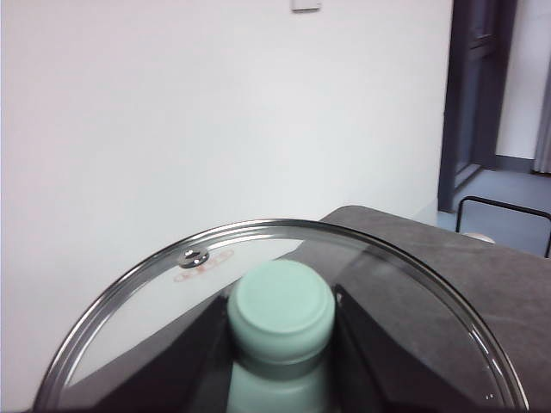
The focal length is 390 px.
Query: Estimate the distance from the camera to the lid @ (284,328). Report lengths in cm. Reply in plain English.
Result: It's about 9.9 cm away.
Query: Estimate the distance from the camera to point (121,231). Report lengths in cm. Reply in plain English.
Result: It's about 59.2 cm away.
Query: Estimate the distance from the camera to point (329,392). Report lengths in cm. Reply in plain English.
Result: It's about 10.8 cm away.
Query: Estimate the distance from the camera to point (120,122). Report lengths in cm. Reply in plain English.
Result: It's about 55.2 cm away.
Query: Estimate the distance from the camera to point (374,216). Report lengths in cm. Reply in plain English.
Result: It's about 97.4 cm away.
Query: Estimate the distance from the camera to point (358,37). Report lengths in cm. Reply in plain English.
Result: It's about 91.6 cm away.
